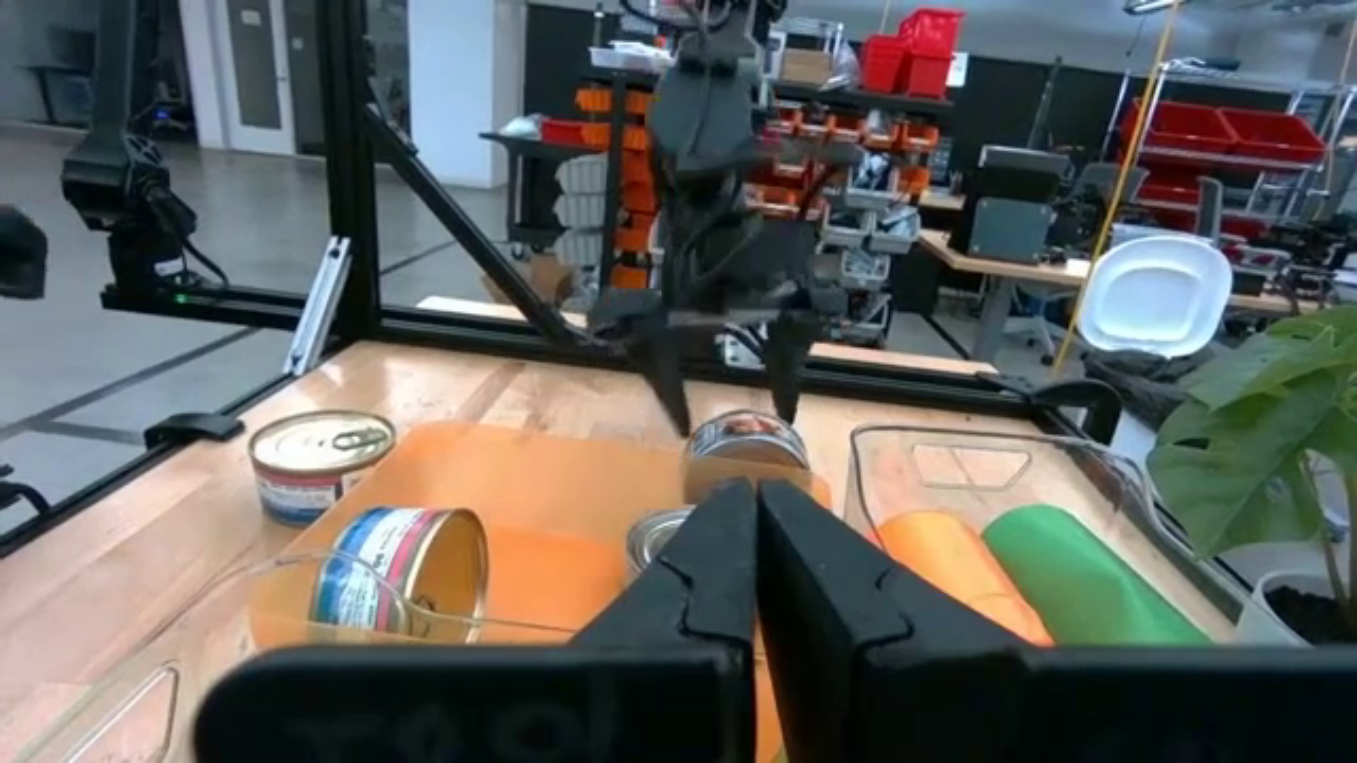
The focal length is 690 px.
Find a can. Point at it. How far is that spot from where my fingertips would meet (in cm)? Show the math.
Where the fingertips would meet: pixel (740, 501), depth ≈ 10.9 cm
Can: pixel (319, 448), depth ≈ 41.8 cm
Ahead = object depth - fingertip depth = 41.8 - 10.9 = 30.9 cm
Right of the fingertips ≈ -22.7 cm
Down from the fingertips ≈ 2.0 cm
Distance = √(ahead² + right² + down²) = √(30.9² + (-22.7)² + 2.0²) = 38.4 cm
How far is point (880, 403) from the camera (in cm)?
71.7
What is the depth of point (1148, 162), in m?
3.540
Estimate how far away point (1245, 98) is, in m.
3.591
